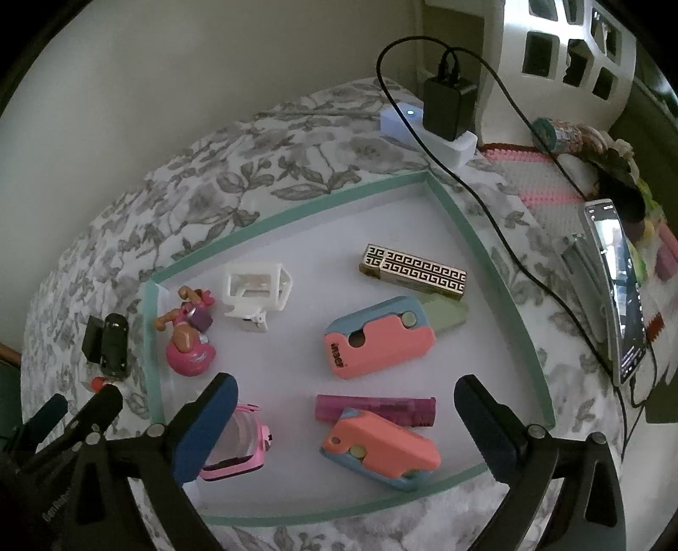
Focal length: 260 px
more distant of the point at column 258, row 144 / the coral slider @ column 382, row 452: The point at column 258, row 144.
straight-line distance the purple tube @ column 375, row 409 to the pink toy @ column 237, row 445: 3.7 inches.
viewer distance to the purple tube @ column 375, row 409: 6.3 inches.
